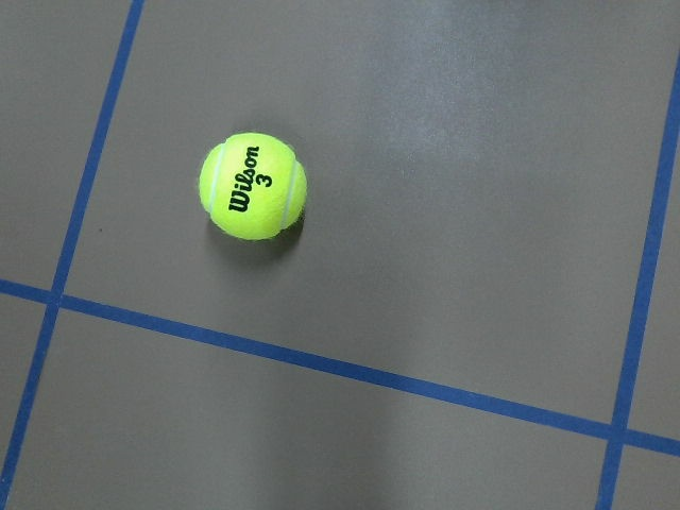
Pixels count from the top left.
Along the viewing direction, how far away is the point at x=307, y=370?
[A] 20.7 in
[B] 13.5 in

B

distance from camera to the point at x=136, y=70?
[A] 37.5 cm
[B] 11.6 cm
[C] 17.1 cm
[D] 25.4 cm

A

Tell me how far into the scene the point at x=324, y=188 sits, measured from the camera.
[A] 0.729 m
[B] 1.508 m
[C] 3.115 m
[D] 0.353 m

D

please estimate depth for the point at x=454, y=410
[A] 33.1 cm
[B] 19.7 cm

A

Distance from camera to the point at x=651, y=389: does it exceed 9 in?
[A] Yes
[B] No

A

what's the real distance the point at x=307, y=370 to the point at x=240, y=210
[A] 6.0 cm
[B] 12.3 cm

B

